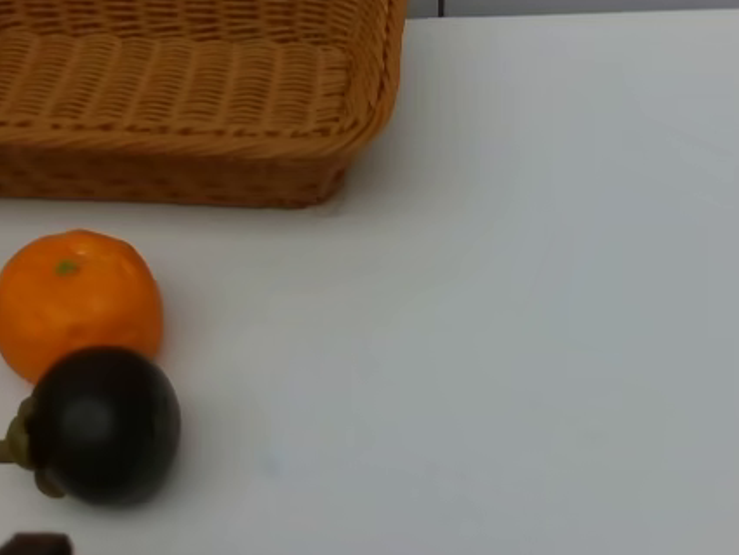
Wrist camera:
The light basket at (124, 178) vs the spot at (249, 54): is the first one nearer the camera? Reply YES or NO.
YES.
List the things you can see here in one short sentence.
There is a woven basket, an orange citrus fruit, a dark round fruit with a green stem, and part of a dark object at the bottom left edge, all on a white surface.
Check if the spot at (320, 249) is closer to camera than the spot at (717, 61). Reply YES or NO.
YES.
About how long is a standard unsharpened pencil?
About 19 cm
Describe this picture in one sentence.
A white tabletop is mostly empty, with a brown wicker basket at the top left and two round fruits, one orange and one nearly black, below it.
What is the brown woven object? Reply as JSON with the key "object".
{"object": "basket"}
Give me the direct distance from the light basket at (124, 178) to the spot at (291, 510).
201 millimetres.
